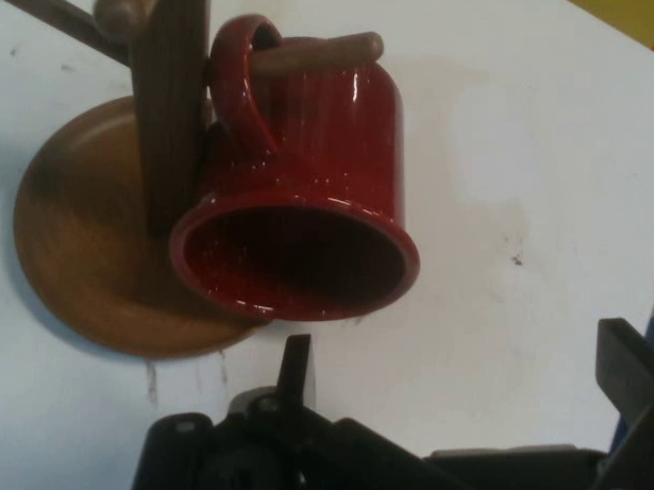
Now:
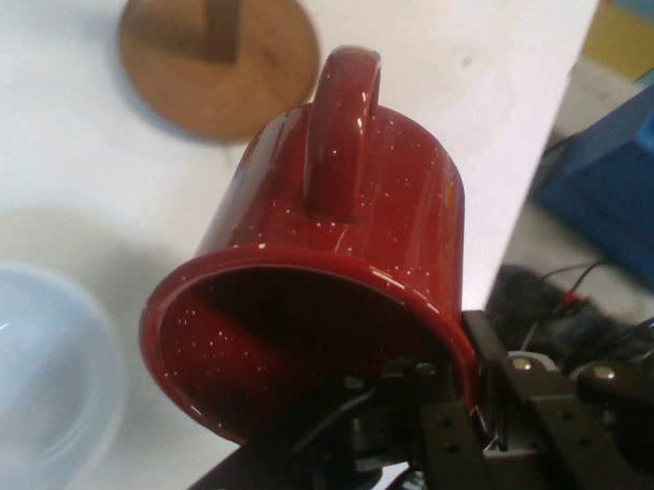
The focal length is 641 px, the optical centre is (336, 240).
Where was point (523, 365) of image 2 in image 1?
on the gripper
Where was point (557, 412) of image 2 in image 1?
on the gripper
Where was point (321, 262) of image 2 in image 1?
moved
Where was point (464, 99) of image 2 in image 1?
[487, 343]
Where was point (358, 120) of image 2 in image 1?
moved
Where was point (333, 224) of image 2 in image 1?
moved
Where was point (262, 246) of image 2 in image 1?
moved
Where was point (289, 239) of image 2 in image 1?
moved
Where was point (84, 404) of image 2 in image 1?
out of view
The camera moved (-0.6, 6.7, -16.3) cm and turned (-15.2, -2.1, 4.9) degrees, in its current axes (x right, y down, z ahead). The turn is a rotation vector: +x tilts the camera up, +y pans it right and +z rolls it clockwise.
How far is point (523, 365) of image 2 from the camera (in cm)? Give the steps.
Same point in image 1: it moves with the camera, so can't triangulate
Depth ≈ 13.7 cm
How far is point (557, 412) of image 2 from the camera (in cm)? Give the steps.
Same point in image 1: it moves with the camera, so can't triangulate
Depth ≈ 11.0 cm
